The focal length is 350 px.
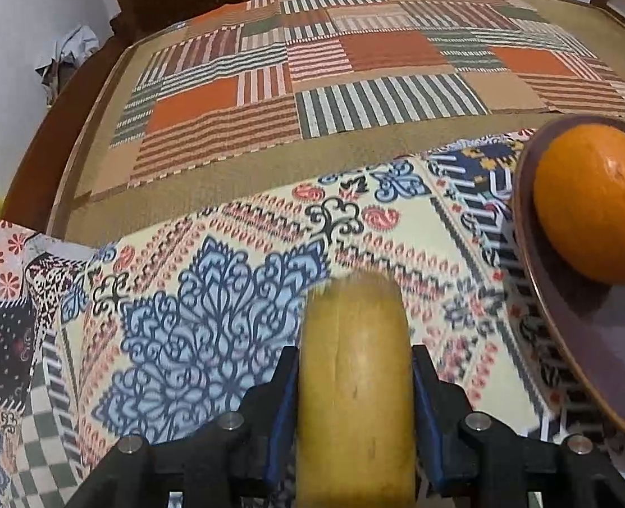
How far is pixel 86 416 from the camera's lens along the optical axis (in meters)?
0.129

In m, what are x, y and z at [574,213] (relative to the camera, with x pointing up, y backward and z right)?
(0.015, -0.090, 0.086)

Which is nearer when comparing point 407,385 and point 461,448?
point 461,448

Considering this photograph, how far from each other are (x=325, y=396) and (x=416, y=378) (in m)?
0.028

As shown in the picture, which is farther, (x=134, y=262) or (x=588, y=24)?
(x=588, y=24)

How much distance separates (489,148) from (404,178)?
0.191 feet

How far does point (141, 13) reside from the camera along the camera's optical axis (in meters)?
1.812

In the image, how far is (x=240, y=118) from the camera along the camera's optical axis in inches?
20.53

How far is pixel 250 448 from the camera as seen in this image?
0.237ft

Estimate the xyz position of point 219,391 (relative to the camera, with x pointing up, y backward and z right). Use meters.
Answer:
(-0.055, -0.130, -0.039)

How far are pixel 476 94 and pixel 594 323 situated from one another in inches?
19.92

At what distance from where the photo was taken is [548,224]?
105 mm

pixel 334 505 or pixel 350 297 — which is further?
pixel 350 297

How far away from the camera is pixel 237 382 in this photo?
0.131m

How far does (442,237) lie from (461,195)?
2.9 centimetres

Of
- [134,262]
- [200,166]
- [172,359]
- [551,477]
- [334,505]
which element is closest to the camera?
[551,477]

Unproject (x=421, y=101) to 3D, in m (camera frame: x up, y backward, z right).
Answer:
(0.239, -0.481, 0.163)

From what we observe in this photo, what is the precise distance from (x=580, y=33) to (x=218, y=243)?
1170 millimetres

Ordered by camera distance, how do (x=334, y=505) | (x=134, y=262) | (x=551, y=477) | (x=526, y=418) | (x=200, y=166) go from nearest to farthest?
(x=551, y=477)
(x=334, y=505)
(x=526, y=418)
(x=134, y=262)
(x=200, y=166)

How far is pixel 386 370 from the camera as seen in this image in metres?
0.096

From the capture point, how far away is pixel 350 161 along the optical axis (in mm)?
436

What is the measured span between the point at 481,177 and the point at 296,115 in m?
0.396

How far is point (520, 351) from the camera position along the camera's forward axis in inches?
4.57
